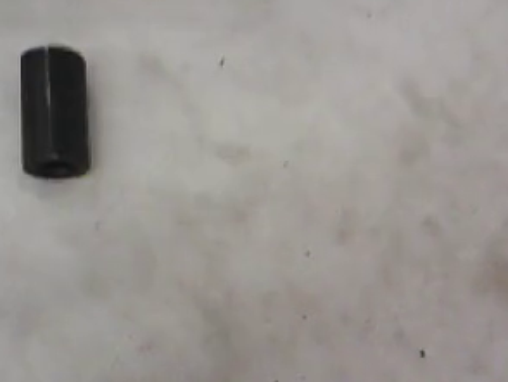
1. For my lab report, what is the width of the loose sleeve, in centimeters? Tell me briefly.
Looks like 1.7 cm.
2. Let me know the length of the loose sleeve. Report lengths in centimeters. Tell me briefly.
I'd guess 3.5 cm.
